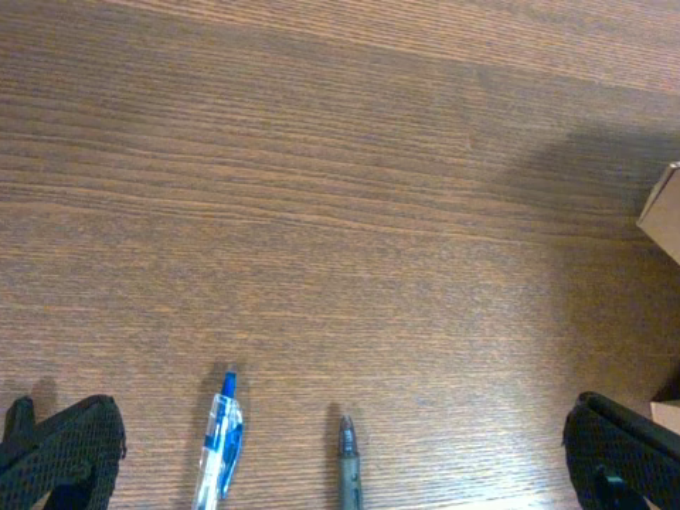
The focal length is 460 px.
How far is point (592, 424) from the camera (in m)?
0.086
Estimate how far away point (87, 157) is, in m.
0.215
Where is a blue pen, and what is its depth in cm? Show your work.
Position in the image: (223, 448)
Edge pixels: (204, 439), (242, 445)
Size in the image = √((242 − 204)² + (445 − 439)²) = 38 px
Physical size ≈ 1.7 cm
Depth = focal length × physical size ÷ size in the image = 460 × 1.7 ÷ 38 = 20.6 cm
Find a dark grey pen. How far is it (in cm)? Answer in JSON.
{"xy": [352, 480], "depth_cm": 21.5}
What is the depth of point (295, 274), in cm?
22.8
